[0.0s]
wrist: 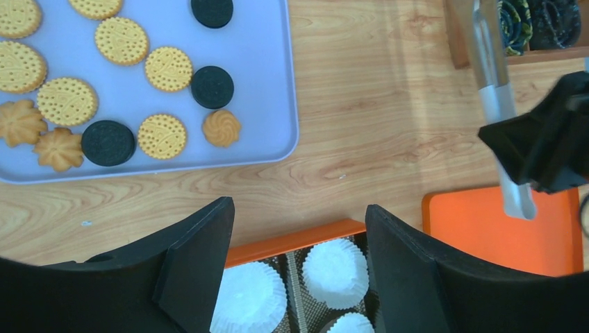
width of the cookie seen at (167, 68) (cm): 4.8
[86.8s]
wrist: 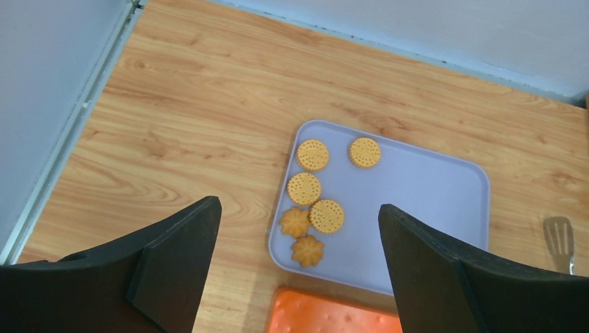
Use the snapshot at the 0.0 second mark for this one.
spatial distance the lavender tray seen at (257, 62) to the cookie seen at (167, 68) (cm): 10.1
